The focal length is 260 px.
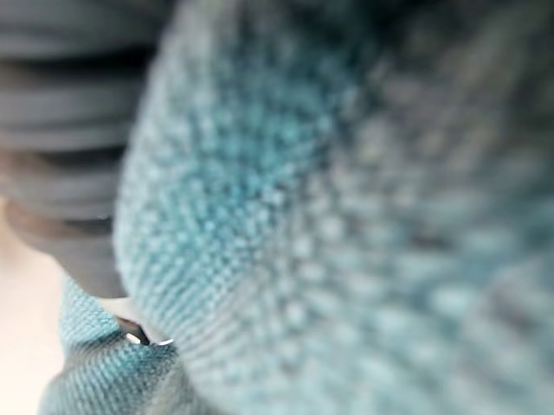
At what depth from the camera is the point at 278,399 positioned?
0.202ft

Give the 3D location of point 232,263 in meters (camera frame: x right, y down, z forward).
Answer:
(-0.010, 0.012, 0.066)

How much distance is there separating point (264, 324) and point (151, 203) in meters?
0.041

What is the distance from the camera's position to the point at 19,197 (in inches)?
3.17

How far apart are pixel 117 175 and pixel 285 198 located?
0.150 ft

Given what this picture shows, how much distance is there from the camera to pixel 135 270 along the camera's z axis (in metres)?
0.079

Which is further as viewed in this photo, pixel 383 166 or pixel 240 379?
pixel 240 379

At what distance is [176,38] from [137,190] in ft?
0.118

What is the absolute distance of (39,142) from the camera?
0.060m

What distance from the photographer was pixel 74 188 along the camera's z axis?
0.071 metres

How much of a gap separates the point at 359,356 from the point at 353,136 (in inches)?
1.70

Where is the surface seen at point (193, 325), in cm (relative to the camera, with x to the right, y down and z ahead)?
(-2.4, 3.3, 8.1)

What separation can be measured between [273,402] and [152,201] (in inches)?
2.22

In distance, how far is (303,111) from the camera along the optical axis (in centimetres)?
5.3

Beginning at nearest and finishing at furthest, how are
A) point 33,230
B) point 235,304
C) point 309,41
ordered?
point 309,41
point 235,304
point 33,230

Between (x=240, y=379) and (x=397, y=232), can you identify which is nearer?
(x=397, y=232)

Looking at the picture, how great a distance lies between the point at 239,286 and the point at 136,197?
36mm

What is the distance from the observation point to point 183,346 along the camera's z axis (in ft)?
0.290

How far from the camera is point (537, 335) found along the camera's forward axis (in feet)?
0.157

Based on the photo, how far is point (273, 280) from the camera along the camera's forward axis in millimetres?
63

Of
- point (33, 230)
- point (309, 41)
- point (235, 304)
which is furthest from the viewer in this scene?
point (33, 230)

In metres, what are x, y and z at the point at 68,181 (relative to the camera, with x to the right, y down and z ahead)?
(-0.054, -0.010, 0.070)
